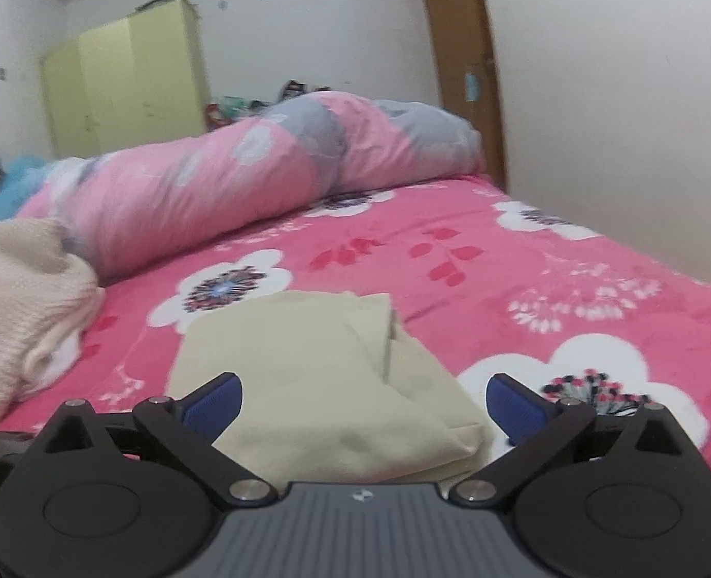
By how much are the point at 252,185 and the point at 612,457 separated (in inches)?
31.65

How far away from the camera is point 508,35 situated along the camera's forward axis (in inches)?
54.94

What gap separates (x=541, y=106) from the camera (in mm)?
1380

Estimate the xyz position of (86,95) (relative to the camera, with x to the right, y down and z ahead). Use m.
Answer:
(-1.733, -1.255, 1.788)

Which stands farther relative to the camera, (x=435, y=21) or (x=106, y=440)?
(x=435, y=21)

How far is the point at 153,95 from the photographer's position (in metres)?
1.895

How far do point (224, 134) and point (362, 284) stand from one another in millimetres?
557

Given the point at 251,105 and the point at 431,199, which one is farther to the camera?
the point at 251,105

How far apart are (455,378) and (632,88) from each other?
45.99 inches

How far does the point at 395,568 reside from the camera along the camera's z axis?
0.137ft

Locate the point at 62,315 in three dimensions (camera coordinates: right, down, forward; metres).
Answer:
(-0.515, 0.042, 0.532)

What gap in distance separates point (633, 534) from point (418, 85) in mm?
2740

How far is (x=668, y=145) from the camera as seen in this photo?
795 millimetres

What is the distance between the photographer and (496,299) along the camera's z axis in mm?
468

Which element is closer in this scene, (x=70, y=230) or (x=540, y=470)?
(x=540, y=470)

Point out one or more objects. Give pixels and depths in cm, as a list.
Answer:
- pale green wardrobe [123,81]: 181.4 cm

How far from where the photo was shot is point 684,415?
228 mm

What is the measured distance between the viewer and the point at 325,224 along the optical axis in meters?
0.815
